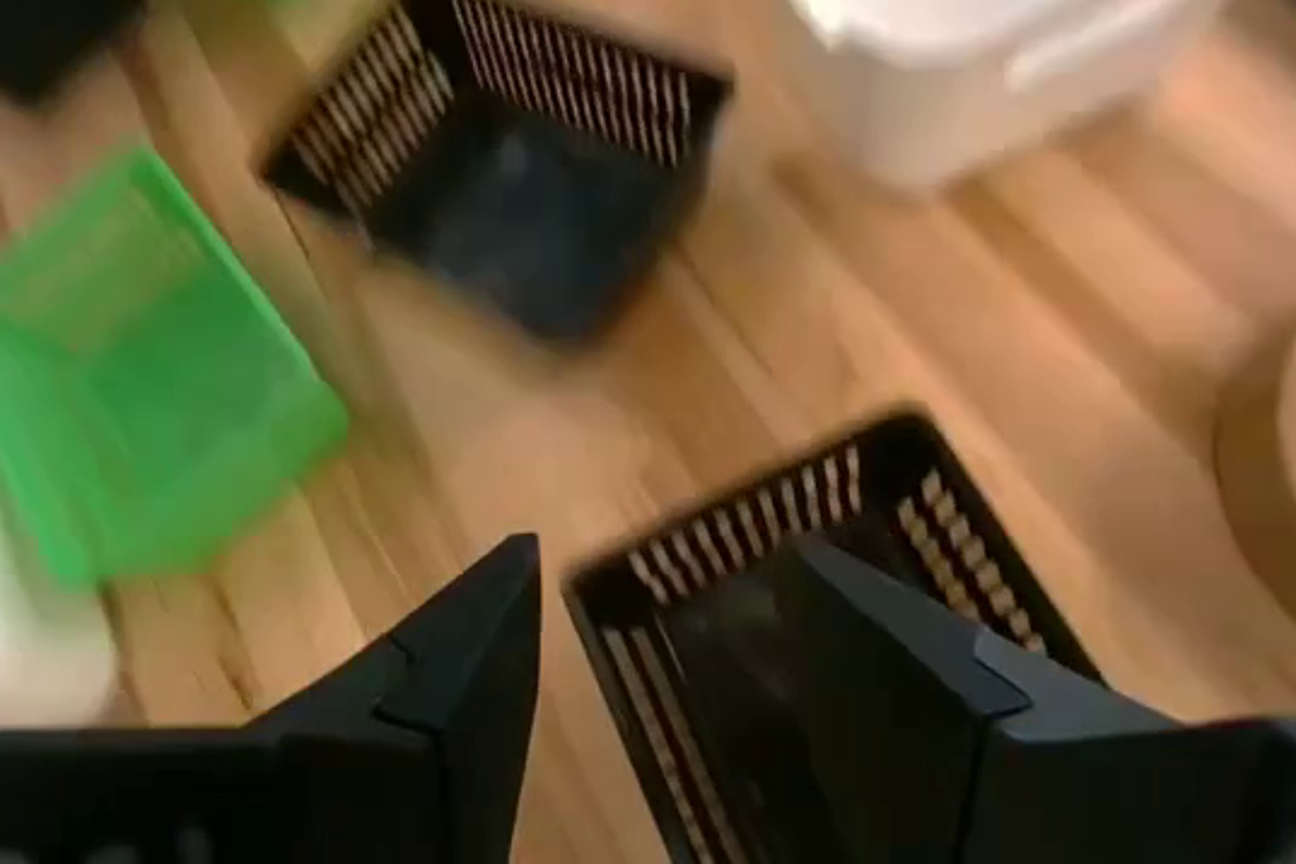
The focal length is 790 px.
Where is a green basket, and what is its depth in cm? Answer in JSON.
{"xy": [153, 409], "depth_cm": 34.2}
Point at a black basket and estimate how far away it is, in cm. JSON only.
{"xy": [495, 138], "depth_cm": 34.5}
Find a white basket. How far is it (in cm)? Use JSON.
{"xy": [942, 76], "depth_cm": 22.5}
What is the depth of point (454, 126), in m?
0.351
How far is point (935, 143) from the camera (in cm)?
26.2
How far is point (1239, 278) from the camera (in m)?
0.257
